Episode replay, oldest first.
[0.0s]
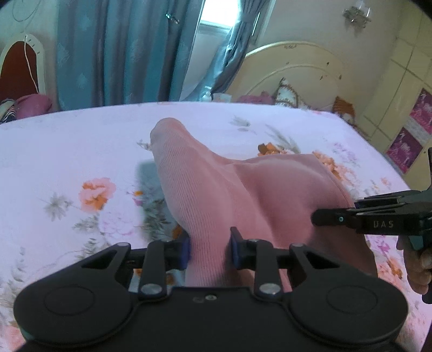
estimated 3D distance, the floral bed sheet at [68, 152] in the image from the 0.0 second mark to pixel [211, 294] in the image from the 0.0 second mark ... 35.2cm.
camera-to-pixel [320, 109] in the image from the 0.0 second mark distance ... 168.8cm.
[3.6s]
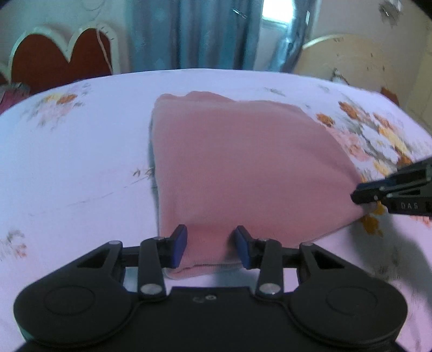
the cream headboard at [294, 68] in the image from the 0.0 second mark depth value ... 129.9cm.
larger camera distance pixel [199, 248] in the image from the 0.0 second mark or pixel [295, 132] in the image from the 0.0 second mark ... Pixel [295, 132] in the image from the 0.0 second mark.
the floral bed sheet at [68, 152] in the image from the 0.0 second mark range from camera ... 28.8cm.
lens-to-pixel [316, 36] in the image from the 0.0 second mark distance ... 114.2cm.
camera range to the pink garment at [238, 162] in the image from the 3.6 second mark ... 19.4cm.
